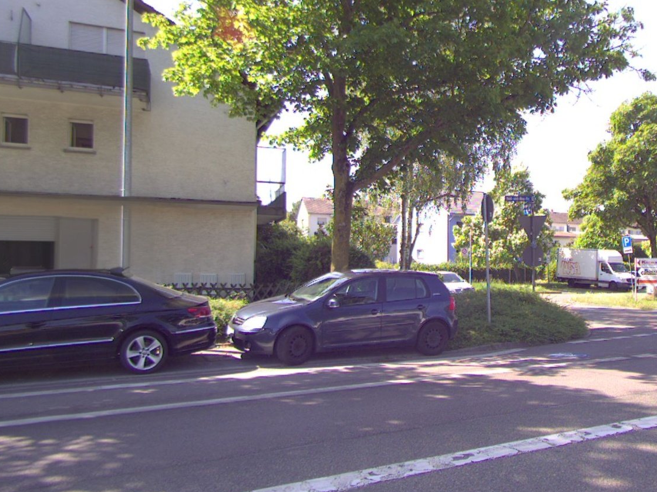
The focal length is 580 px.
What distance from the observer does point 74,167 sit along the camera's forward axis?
17930 millimetres

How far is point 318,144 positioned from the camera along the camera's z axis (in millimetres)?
16151

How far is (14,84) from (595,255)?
39.3 m

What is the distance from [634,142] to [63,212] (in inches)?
866

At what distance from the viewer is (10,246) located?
17620 mm

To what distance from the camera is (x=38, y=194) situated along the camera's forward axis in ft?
55.9

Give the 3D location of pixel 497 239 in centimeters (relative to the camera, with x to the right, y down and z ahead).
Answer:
(1260, -47, 4186)

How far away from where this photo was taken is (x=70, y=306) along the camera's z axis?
851cm

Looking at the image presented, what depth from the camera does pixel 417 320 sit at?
10.2 metres

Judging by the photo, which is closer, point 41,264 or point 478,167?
point 41,264

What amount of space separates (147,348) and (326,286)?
111 inches

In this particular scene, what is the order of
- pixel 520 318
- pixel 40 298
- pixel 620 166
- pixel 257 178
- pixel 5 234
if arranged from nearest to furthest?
pixel 40 298
pixel 520 318
pixel 5 234
pixel 257 178
pixel 620 166

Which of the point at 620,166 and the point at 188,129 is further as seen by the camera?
the point at 620,166

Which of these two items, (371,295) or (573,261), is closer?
(371,295)

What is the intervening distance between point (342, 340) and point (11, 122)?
1534cm

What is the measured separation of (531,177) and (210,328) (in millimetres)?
39600

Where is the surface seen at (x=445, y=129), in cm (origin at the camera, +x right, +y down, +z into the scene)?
(238, -225, 1145)

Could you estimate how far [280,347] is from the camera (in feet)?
31.0

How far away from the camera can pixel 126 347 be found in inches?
345

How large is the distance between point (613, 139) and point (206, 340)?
76.4ft

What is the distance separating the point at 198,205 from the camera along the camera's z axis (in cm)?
1868

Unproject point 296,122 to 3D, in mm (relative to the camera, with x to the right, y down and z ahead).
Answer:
(-806, -3245, 16234)

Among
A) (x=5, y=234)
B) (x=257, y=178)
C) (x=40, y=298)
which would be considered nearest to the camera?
(x=40, y=298)
